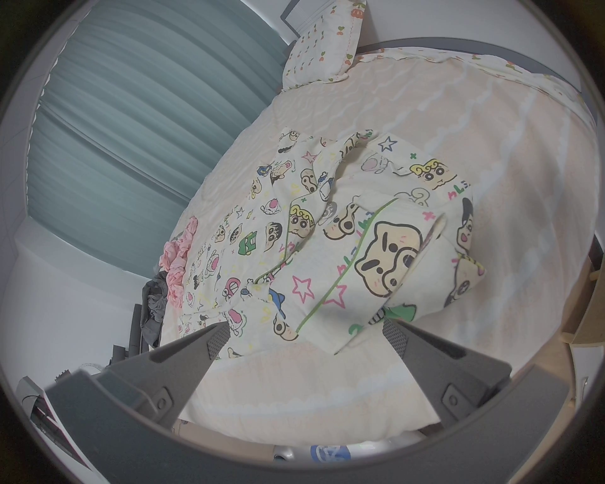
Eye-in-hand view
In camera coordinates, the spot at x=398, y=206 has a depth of 10.3 cm.
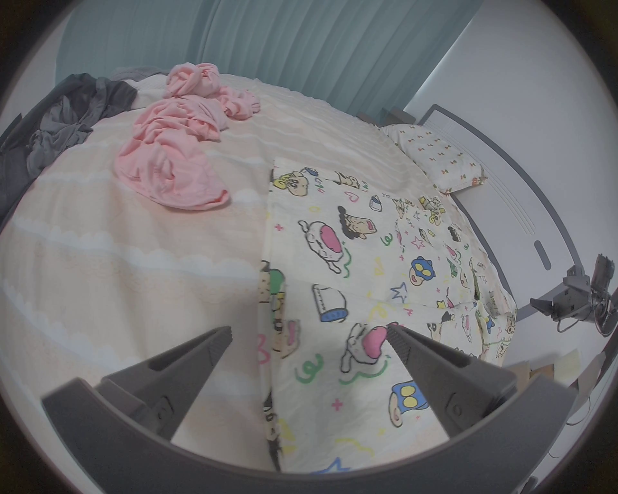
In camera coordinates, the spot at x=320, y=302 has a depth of 11.2 cm.
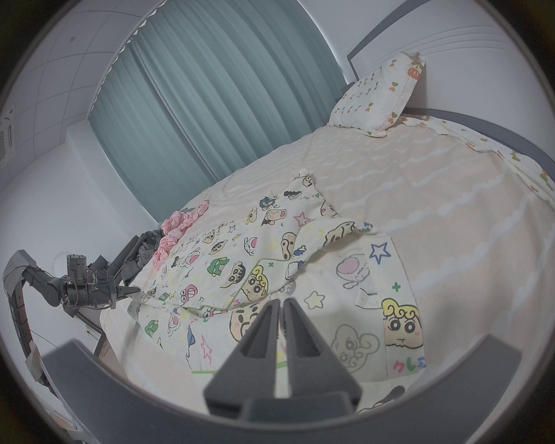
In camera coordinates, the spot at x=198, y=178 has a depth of 167.5 cm.
